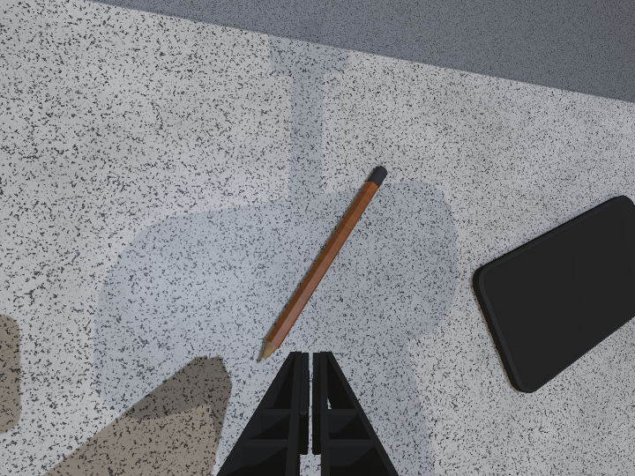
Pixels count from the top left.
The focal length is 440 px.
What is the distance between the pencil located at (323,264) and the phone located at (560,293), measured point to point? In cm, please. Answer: 15.7
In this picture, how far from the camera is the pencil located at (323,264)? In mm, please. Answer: 212
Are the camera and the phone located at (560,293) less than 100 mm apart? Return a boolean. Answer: False
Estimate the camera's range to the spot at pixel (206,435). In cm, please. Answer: 18.6
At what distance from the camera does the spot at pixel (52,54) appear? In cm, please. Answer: 18.5
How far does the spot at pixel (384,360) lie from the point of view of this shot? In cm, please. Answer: 22.4
